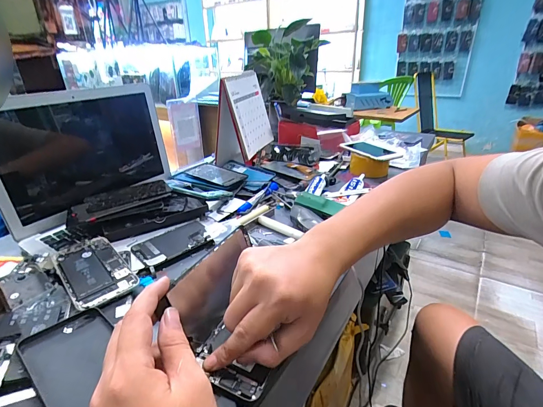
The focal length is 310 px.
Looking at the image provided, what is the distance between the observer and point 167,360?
231 mm

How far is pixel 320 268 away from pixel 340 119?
2.236 ft

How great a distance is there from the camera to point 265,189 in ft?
2.15

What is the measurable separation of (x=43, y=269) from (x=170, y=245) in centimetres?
17.3

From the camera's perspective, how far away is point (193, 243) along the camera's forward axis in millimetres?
484

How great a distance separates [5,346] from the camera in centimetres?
31.5

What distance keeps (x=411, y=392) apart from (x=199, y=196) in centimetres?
58.8

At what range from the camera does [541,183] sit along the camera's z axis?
302mm

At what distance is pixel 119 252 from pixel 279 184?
35.6 cm

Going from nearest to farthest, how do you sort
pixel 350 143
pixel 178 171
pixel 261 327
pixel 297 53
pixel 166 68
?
pixel 261 327, pixel 178 171, pixel 350 143, pixel 297 53, pixel 166 68

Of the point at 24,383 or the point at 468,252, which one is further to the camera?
the point at 468,252

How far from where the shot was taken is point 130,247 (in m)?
0.48

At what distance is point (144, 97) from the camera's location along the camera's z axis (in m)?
0.66

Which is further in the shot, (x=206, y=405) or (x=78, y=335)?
(x=78, y=335)

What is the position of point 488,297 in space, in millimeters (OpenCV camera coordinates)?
(946, 409, 1341)

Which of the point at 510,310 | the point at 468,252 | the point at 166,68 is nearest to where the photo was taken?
the point at 510,310

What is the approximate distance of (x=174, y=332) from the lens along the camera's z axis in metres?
0.25

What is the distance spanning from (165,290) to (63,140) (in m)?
0.93

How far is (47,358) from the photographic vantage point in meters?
0.30

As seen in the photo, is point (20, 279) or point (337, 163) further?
point (337, 163)

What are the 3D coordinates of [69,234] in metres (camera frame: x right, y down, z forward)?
(-0.339, 0.052, 0.516)

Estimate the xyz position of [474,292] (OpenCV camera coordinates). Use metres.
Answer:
(0.910, 0.401, 1.378)

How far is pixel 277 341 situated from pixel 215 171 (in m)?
0.53
